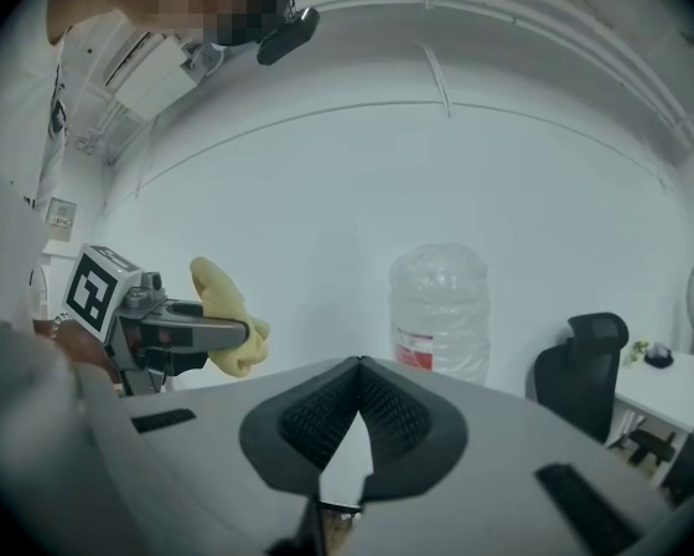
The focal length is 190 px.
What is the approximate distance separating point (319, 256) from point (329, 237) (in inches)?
3.10

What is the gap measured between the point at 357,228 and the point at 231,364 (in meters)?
0.580

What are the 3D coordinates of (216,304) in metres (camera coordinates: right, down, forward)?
(-0.151, 0.032, 0.194)

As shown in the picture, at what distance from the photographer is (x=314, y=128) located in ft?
2.405

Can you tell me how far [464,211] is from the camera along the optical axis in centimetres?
58.5

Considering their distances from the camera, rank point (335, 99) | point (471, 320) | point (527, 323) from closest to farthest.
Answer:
point (471, 320), point (527, 323), point (335, 99)

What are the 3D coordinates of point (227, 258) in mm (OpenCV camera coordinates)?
(-553, -84, 786)

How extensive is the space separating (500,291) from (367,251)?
50.1 cm

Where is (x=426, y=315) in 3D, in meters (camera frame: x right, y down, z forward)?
(0.169, 0.081, 0.373)

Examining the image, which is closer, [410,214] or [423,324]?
[423,324]

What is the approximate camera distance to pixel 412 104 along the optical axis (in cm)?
63.8

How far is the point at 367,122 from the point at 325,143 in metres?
0.214

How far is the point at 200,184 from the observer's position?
879 millimetres

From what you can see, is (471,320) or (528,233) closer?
(471,320)

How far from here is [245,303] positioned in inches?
29.43

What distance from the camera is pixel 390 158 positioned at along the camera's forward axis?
65.2 centimetres

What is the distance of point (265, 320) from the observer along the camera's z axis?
0.719m

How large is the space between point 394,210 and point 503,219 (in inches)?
16.71

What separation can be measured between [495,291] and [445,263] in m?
0.363

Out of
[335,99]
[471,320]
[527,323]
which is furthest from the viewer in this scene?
[335,99]

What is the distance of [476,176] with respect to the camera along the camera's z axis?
575 mm

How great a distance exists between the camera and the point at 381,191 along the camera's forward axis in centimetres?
65.4
